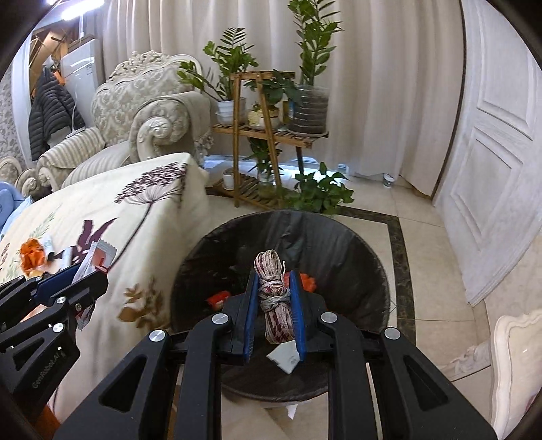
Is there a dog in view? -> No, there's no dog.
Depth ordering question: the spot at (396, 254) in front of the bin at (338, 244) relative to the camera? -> no
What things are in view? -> A round black container, a table with a floral cloth, potted plants on a wooden stand, a patterned armchair, curtains, a white door and a black gripper holding something pale and patterned are in view.
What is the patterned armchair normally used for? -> It is normally used for sitting on.
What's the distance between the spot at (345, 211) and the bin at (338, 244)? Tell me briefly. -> Looks like 0.985 m.
